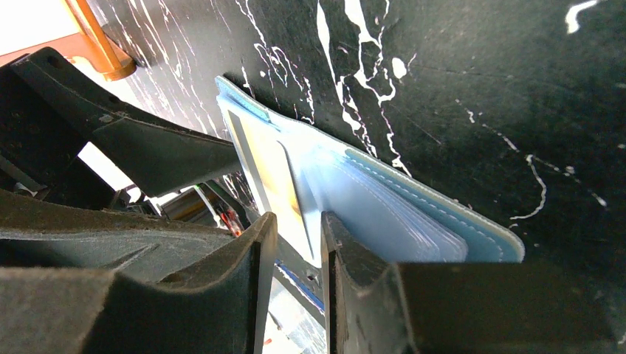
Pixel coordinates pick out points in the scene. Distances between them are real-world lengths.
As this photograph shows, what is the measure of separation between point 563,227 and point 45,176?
0.669ft

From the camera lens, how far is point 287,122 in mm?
128

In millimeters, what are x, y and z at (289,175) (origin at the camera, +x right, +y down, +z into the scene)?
(-11, -2, 143)

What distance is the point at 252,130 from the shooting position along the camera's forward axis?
0.150 meters

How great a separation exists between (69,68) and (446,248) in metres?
0.206

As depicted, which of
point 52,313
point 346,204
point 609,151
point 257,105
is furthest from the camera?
point 257,105

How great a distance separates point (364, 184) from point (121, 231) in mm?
98

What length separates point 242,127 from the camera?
156 mm

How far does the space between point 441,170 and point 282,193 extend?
93 mm

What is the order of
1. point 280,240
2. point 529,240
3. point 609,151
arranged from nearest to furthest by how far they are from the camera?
point 609,151
point 529,240
point 280,240

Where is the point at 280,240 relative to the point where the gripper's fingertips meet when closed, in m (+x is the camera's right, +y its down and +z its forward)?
(-0.019, 0.033, 0.118)

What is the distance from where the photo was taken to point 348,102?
97 mm

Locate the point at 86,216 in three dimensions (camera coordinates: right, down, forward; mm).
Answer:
(-89, 14, 124)

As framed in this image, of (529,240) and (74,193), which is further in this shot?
(74,193)

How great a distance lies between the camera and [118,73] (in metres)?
0.354

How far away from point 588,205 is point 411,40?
4.7 cm

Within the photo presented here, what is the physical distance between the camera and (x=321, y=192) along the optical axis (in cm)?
13.3

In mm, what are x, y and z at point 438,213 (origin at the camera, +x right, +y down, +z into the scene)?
(35, 9, 89)

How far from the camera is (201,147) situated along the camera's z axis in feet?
0.625

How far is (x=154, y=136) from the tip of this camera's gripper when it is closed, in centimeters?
10.0

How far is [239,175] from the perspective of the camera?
0.257 m

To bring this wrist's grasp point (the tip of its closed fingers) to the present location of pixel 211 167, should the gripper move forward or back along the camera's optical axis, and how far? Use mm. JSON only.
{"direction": "forward", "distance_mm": 51}

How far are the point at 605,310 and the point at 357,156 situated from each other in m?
0.071

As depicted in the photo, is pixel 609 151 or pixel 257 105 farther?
pixel 257 105

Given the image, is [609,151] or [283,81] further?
[283,81]

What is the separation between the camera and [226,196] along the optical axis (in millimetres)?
375

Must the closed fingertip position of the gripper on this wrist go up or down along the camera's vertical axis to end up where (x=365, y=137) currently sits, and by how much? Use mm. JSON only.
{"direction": "up", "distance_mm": 31}
